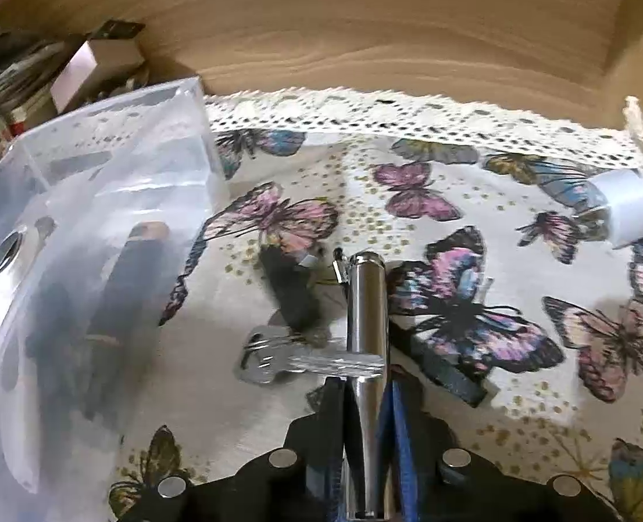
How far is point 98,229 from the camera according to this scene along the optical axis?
205 mm

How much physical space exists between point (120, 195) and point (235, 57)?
169mm

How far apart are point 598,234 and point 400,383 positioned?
5.92 inches

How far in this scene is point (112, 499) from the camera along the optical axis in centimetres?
9.9

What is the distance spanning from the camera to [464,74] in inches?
10.25

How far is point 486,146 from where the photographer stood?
0.208 m

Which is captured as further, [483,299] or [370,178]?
[370,178]

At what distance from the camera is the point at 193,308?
0.155 meters

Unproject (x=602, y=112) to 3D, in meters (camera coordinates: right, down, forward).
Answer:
(0.232, -0.138, 0.219)

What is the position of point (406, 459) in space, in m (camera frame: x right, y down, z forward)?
(0.020, 0.049, 0.078)

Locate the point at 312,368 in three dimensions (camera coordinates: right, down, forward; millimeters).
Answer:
(-4, 37, 121)

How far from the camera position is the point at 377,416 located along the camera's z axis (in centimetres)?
10.5

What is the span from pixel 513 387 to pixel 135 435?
150mm

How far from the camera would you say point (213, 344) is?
142mm

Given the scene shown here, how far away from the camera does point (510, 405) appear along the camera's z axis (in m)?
0.110

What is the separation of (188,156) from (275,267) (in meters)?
0.084

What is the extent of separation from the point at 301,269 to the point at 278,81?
22.6 centimetres

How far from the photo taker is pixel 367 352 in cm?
11.9

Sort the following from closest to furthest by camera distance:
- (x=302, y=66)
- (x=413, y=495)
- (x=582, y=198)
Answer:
(x=413, y=495)
(x=582, y=198)
(x=302, y=66)

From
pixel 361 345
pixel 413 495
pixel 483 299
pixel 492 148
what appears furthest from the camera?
pixel 492 148

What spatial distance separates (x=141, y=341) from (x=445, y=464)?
0.136 metres

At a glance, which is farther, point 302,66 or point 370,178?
point 302,66

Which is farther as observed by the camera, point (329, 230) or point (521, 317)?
point (329, 230)
